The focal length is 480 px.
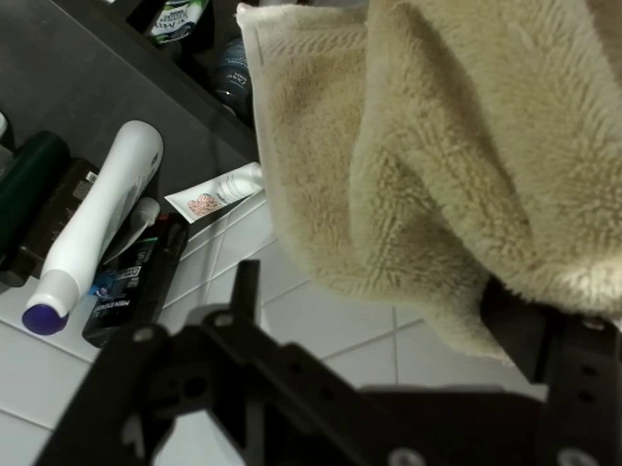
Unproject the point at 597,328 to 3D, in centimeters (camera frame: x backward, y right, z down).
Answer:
(-11.9, 6.9, 2.3)

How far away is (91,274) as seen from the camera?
37.3 cm

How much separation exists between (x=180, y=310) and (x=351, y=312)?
24.7 centimetres

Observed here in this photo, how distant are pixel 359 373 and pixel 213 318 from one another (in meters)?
0.169

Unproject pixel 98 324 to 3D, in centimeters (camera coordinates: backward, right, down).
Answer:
(-47.4, -21.6, 9.3)

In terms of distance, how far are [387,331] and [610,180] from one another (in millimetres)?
180

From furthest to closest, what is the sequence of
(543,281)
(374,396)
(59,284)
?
(59,284) > (543,281) > (374,396)

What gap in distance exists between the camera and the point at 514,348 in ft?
0.477

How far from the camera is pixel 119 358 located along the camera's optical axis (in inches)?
3.93

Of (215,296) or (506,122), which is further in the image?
(215,296)

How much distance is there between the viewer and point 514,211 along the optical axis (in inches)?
4.66

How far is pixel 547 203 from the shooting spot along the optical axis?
112 millimetres

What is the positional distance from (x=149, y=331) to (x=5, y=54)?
1.547ft

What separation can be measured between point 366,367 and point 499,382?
74 millimetres

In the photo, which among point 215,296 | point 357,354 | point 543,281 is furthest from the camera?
point 215,296

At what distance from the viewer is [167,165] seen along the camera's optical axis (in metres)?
0.521

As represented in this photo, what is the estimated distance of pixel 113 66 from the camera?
0.451 m

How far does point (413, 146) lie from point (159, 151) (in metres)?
0.415

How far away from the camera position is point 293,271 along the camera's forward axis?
0.376 m

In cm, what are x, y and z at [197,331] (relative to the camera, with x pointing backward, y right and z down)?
(-11.6, -2.8, 2.4)

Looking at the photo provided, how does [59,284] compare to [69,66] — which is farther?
[69,66]

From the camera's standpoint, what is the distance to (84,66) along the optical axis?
1.485ft

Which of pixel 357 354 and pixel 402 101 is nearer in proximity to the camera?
pixel 402 101
